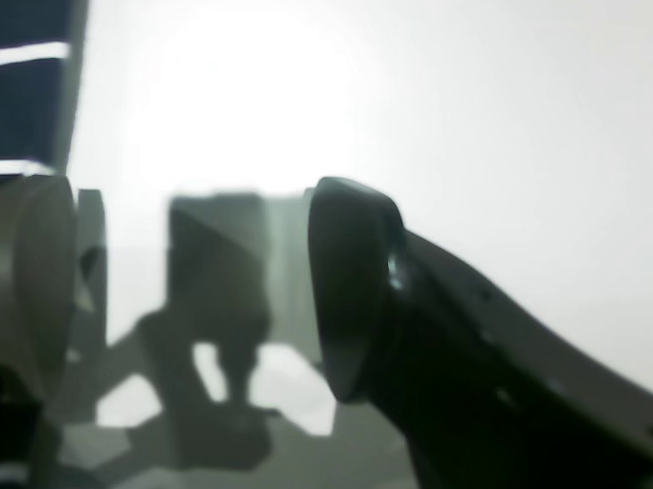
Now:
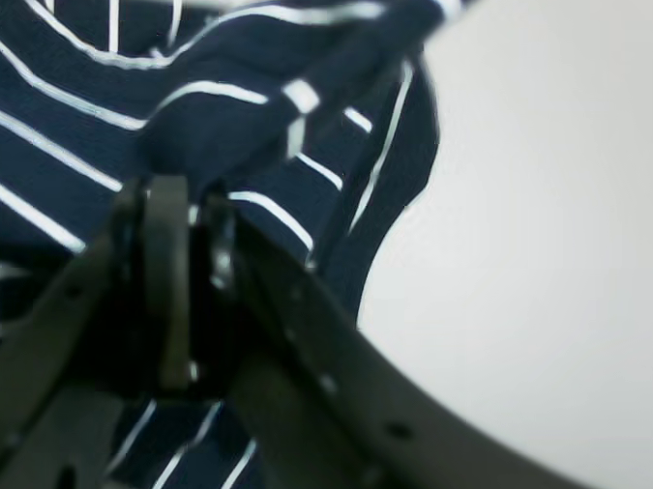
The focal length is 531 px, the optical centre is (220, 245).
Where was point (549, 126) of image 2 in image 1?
[631, 246]
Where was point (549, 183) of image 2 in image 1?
[651, 347]
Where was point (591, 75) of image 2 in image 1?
out of view
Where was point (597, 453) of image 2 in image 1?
out of view
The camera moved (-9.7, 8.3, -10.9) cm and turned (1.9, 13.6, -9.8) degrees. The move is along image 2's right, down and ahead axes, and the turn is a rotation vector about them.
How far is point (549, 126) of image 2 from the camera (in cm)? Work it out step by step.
In image 1: (631, 246)
Lens distortion: small
With the camera's turn undone = (631, 246) rotated by (-1.9, -13.6, 9.8) degrees = (453, 313)
Disparity in y = 313 - 126 = 187 px
Pixels from centre = 313 - 245 = 68 px
Depth = (focal length × move down - pixels from centre × move ahead) / disparity = (531 × 8.3 - 68 × (-10.9)) / 187 = (4407.3 - (-741.2)) / 187 = 5148.5 / 187 = 27.5 cm
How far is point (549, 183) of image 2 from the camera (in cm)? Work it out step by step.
In image 1: (651, 347)
Lens distortion: small
With the camera's turn undone = (651, 347) rotated by (-1.9, -13.6, 9.8) degrees = (455, 403)
Disparity in y = 403 - 183 = 220 px
Pixels from centre = 403 - 245 = 158 px
Depth = (focal length × move down - pixels from centre × move ahead) / disparity = (531 × 8.3 - 158 × (-10.9)) / 220 = (4407.3 - (-1722.2)) / 220 = 6129.5 / 220 = 27.9 cm
